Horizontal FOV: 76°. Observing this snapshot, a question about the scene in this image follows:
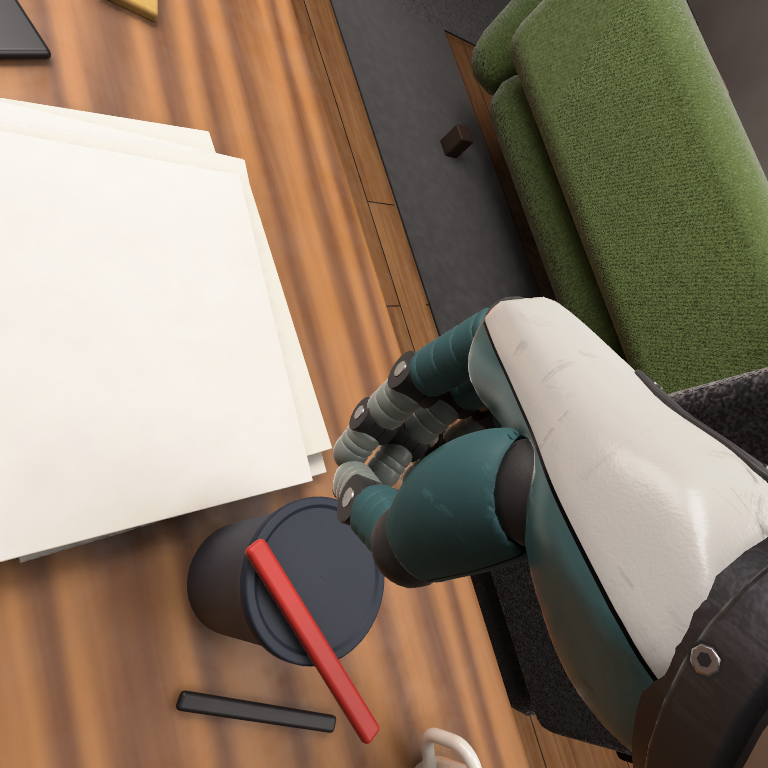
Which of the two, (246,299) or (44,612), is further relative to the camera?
(246,299)

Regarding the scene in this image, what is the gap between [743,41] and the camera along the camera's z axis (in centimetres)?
352.4

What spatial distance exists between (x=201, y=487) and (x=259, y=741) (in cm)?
19.3

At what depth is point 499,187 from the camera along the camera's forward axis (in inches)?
92.07

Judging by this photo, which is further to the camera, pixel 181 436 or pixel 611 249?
pixel 611 249

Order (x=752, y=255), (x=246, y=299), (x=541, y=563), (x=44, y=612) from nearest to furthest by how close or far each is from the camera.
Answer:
(x=541, y=563), (x=44, y=612), (x=246, y=299), (x=752, y=255)

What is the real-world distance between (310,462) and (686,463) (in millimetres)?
391

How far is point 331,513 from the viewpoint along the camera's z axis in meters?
0.311

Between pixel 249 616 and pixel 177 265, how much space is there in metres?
0.284

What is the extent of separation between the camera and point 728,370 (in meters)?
1.347

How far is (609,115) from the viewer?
1494 millimetres

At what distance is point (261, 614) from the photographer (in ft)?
0.877

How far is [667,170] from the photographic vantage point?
1396 mm

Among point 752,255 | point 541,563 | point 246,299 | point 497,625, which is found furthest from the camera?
point 752,255

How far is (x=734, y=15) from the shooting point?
3543mm

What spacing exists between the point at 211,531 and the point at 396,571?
12.00 inches

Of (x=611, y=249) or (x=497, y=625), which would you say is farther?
(x=611, y=249)

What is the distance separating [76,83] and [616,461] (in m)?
0.544

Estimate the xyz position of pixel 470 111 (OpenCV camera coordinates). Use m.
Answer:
(0.422, -1.328, 2.391)

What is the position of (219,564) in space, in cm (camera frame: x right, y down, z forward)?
(-10.7, 11.7, 31.8)

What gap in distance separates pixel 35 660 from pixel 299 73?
64.5 cm

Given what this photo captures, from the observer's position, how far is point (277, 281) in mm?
467

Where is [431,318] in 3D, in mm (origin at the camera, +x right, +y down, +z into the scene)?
(173, -238, 1782)
